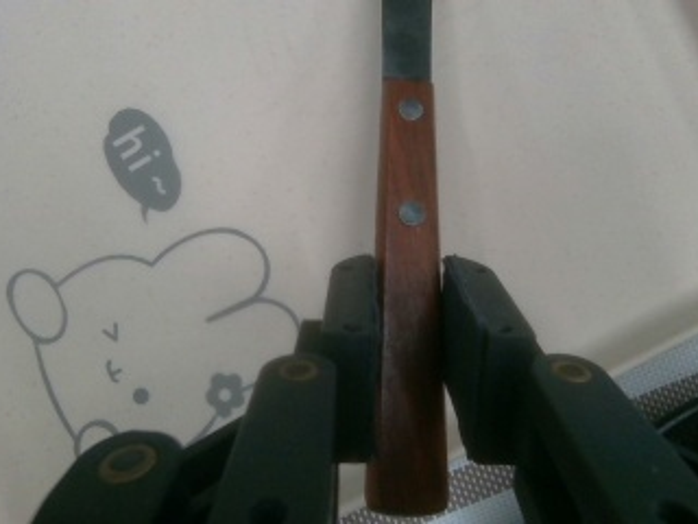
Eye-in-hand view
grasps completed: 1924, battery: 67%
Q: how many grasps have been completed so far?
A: 1924 grasps have been completed so far.
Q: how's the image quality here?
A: the photo is a bit soft and dim, but the main shapes are still easy to make out.
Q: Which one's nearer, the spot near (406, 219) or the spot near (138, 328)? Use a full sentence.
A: Between the spot near (406, 219) and the spot near (138, 328), the lens is nearest to the spot near (406, 219).
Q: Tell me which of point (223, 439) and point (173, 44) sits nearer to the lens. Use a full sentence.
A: Point (223, 439) and point (173, 44) differ in depth, and the closer of them is point (223, 439).
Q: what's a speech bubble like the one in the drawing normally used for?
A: showing what a character says
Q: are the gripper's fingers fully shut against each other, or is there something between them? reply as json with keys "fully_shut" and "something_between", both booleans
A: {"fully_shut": false, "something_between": true}
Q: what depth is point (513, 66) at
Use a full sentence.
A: Point (513, 66) lies at roughly 0.147 m from the camera.
